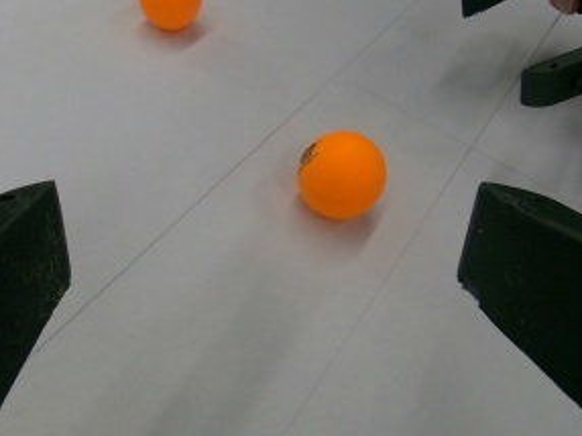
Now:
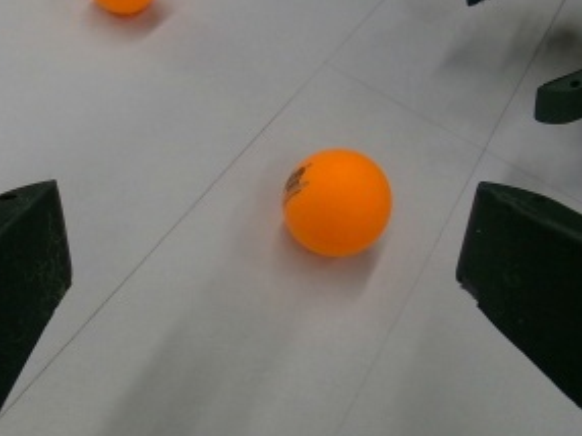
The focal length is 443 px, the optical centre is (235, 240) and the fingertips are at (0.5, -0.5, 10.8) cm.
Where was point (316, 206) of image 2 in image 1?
[324, 173]
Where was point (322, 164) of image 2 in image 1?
[330, 140]
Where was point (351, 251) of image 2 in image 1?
[350, 214]
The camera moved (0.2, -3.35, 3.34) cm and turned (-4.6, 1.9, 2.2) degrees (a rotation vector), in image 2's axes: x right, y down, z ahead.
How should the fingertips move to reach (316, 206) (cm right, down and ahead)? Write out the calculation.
Match in image 1: (324, 173)
Lens distortion: small
Without the rotation = (324, 173) rotated by (4.6, -1.9, -2.2) degrees = (307, 133)
Shift in y = 133 - 206 = -73 px
Pixels from centre = 133 - 240 = -107 px
Depth = (focal length * move down - pixels from centre * move ahead) / shift = (443 * (-3.35) - (-107) * 3.34) / (-73) = (-1484.05 - (-357.38)) / (-73) = -1126.67 / (-73) = 15.4 cm
Right of the camera = (x - centre x) * depth / focal length = (316 - 235) * 15.4 / 443 = 2.8 cm
Down from the camera = (y - centre y) * depth / focal length = (206 - 240) * 15.4 / 443 = -1.2 cm
From the fingertips = (right, down, depth) - fingertips = (2.8, -1.2, 15.4) - (0.5, -0.5, 10.8) = (2.3, -0.7, 4.6) cm
Between the fingers? no
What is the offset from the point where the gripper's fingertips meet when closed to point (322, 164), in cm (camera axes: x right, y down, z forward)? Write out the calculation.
Match in image 1: (330, 140)
Lens distortion: small
Without the rotation = (330, 140) rotated by (4.6, -1.9, -2.2) degrees = (312, 99)
Shift in y = 99 - 164 = -65 px
Pixels from centre = 99 - 240 = -141 px
Depth = (focal length * move down - pixels from centre * move ahead) / shift = (443 * (-3.35) - (-141) * 3.34) / (-65) = (-1484.05 - (-470.94)) / (-65) = -1013.11 / (-65) = 15.6 cm
Right of the camera = (x - centre x) * depth / focal length = (322 - 235) * 15.6 / 443 = 3.1 cm
Down from the camera = (y - centre y) * depth / focal length = (164 - 240) * 15.6 / 443 = -2.7 cm
From the fingertips = (right, down, depth) - fingertips = (3.1, -2.7, 15.6) - (0.5, -0.5, 10.8) = (2.6, -2.2, 4.8) cm
Between the fingers? no
